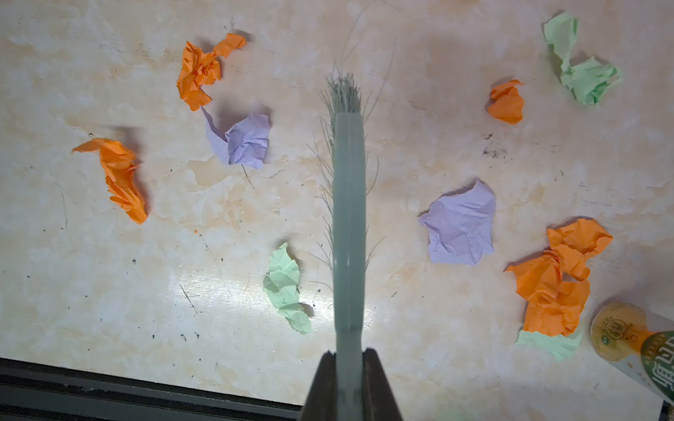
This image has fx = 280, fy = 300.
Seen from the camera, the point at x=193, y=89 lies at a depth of 0.275 metres.
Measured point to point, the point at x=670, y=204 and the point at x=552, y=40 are 0.216 metres apart.
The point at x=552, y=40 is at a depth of 0.279 metres.
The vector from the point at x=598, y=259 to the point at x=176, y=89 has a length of 0.480 metres.
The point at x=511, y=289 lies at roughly 0.301 metres from the camera.
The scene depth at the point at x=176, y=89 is 0.285 metres.
